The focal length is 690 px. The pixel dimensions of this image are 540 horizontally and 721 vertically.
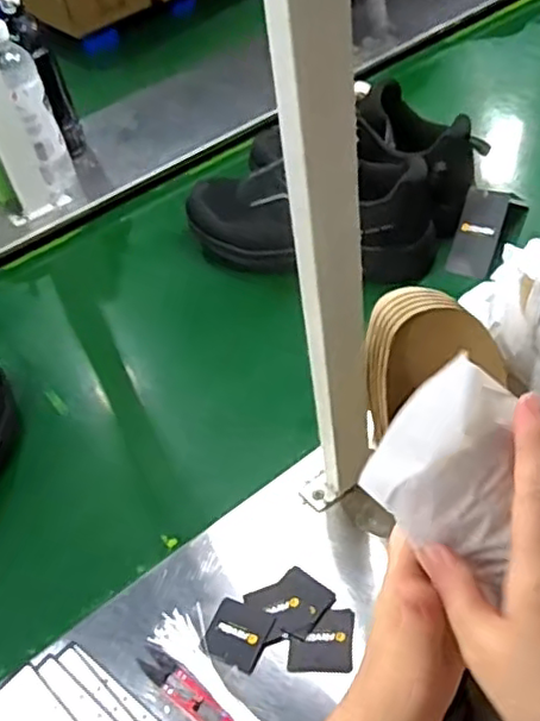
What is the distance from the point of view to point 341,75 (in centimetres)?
38.6

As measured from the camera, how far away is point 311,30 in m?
0.36

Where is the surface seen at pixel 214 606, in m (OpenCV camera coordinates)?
(-0.047, 0.212, 0.569)

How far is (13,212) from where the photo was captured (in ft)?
3.45

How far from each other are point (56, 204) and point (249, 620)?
712mm

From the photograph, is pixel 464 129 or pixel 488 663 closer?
pixel 488 663

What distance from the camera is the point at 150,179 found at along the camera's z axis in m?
1.04

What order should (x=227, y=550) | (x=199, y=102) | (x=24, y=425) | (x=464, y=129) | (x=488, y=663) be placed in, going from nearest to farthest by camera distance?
(x=488, y=663)
(x=227, y=550)
(x=24, y=425)
(x=464, y=129)
(x=199, y=102)

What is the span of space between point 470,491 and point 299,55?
0.23m

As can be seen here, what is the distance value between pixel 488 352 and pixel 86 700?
416 mm

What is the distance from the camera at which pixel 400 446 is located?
12.71 inches

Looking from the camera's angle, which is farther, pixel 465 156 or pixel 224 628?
pixel 465 156

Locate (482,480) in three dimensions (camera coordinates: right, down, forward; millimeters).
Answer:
(96, 55, 303)

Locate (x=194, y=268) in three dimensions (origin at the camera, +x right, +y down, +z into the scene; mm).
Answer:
(-101, -118, 960)

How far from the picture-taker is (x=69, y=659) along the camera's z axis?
54.3 centimetres

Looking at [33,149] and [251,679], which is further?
[33,149]

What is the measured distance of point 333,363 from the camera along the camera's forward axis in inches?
20.41

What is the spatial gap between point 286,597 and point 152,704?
0.13m

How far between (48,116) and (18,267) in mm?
208

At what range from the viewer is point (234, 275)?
94.9 cm

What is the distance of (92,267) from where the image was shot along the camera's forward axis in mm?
968

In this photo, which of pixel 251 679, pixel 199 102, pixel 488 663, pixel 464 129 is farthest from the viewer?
pixel 199 102

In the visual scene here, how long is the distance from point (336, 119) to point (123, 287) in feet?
1.93
